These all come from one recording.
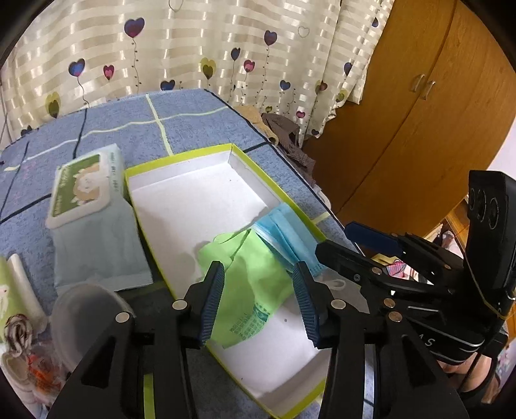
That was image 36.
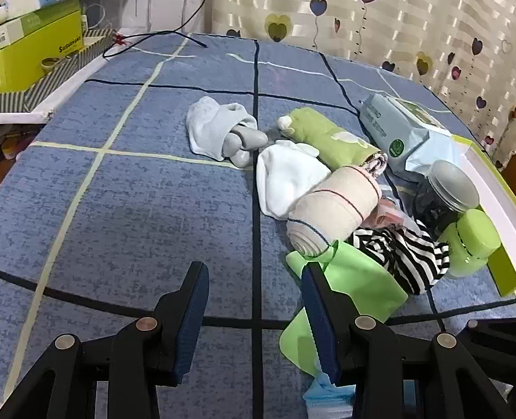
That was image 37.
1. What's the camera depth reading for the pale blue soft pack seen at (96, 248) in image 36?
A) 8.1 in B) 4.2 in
B
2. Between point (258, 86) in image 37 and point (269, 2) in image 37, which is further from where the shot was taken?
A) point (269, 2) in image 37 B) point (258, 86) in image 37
A
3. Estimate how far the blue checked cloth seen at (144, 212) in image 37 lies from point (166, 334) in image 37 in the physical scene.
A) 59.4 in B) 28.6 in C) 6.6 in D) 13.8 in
C
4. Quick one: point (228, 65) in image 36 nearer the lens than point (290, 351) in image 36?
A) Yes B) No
B
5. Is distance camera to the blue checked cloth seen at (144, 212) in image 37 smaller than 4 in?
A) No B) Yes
A
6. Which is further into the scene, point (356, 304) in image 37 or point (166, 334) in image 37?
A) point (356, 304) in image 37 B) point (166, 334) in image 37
A
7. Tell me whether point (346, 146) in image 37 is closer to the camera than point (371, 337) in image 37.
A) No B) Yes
A
